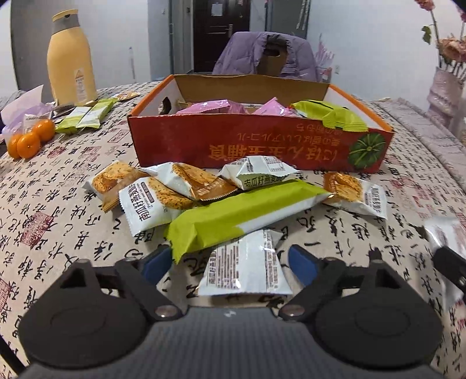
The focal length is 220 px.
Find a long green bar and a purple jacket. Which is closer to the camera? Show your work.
Long green bar: at (239, 213), depth ≈ 16.0 cm
Purple jacket: at (247, 53), depth ≈ 99.8 cm
Comparison: 16.0 < 99.8
Closer: long green bar
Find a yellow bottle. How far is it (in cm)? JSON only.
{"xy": [70, 58], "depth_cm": 36.9}
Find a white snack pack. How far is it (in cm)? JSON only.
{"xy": [247, 265], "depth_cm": 13.6}
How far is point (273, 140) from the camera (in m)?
0.228
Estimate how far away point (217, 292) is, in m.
0.121
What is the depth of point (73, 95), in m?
0.434
